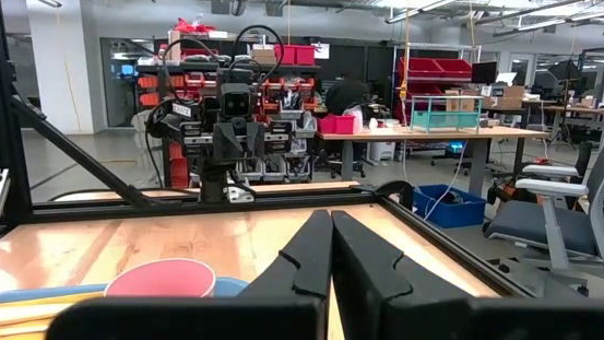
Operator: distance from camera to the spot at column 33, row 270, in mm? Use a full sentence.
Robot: From the viewpoint of this photo, the spot at column 33, row 270 is 475 mm away.
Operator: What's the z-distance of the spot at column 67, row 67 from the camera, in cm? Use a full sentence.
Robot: Relative to the camera, the spot at column 67, row 67 sits at a depth of 436.6 cm.
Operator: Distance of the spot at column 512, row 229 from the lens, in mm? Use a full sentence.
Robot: Measured from the camera, the spot at column 512, row 229 is 1559 mm away.
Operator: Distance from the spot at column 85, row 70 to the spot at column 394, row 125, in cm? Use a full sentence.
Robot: The spot at column 85, row 70 lies at a distance from the spot at column 394, row 125 of about 404.9 cm.
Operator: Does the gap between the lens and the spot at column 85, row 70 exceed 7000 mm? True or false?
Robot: False.
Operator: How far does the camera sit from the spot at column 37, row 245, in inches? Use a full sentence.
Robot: From the lens, the spot at column 37, row 245 is about 21.5 in away.
